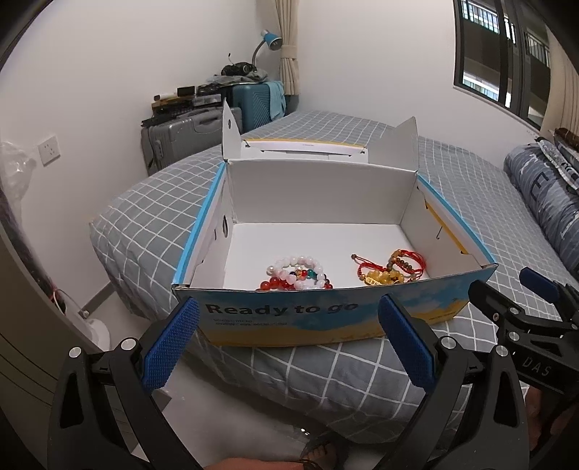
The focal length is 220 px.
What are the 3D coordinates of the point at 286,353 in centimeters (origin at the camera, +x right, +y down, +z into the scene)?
(-0.1, 13.3, 23.1)

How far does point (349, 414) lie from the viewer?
0.662 ft

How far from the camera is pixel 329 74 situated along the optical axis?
1.083 m

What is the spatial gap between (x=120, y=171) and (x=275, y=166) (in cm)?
83.2

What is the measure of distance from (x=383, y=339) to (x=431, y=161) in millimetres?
956

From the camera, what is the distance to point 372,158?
53.1cm

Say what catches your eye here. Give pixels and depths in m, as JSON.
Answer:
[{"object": "box", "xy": [290, 318], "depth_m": 0.178}, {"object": "bed", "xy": [152, 217], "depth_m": 0.394}]

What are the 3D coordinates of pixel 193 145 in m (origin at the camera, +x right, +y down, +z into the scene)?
(-0.378, -0.368, 0.780)

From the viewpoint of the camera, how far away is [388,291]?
0.532ft

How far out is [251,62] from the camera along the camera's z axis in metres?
1.104

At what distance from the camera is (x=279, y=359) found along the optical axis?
22.9 centimetres

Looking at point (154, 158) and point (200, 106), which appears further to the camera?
point (200, 106)

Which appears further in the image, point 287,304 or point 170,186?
point 170,186

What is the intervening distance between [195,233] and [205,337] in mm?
112

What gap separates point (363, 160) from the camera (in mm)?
558

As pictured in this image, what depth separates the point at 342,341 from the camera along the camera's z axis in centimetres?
22.8

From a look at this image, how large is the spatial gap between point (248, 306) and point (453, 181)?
935 millimetres
